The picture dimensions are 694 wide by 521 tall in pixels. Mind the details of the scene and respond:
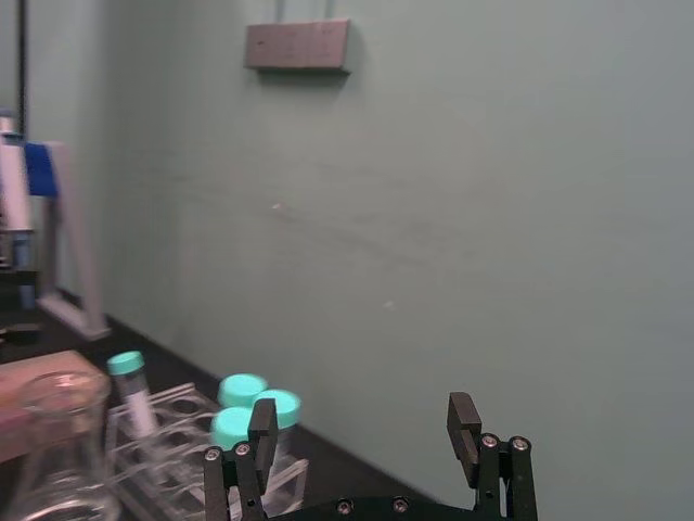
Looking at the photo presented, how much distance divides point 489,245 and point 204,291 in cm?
75.4

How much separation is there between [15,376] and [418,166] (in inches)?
25.55

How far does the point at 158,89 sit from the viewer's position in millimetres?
1162

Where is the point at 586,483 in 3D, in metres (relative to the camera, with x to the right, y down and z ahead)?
(0.391, 0.360, 0.687)

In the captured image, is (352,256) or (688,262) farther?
(352,256)

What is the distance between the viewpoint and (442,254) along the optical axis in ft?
2.530

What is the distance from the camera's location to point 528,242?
688mm

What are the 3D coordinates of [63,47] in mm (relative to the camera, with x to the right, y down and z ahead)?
(-938, -715, 1408)

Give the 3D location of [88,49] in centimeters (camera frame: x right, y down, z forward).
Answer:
(-80.9, -67.0, 133.3)

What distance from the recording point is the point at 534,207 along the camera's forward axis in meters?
0.678

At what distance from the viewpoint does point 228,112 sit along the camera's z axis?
1028 mm

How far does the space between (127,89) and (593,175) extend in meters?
1.234

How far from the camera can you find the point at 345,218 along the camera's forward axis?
0.874 meters

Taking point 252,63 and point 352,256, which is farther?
point 252,63

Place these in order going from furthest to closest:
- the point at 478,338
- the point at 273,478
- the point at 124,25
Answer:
the point at 124,25, the point at 478,338, the point at 273,478

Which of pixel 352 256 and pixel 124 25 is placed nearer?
pixel 352 256

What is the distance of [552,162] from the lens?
2.153 ft

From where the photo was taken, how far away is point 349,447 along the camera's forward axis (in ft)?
3.080

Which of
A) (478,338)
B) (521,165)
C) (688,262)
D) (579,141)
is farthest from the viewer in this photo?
(478,338)

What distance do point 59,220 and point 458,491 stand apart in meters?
0.837

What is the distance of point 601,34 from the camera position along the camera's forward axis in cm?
60.5

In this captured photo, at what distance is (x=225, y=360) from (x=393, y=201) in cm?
63.6

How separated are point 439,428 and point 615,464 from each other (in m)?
0.286
